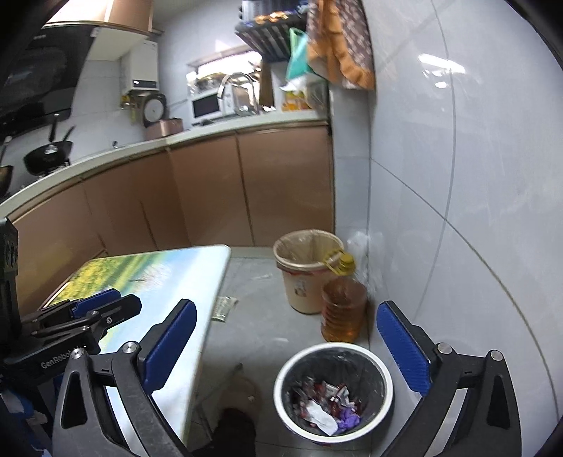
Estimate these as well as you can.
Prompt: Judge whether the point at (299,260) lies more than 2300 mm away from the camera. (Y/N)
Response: N

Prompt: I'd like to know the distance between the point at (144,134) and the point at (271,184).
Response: about 128.2 cm

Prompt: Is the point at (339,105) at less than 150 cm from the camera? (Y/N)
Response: Y

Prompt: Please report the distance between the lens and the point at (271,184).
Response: about 106.7 cm

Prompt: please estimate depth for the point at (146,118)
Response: about 124.6 cm

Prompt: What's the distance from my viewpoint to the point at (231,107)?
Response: about 133.4 cm

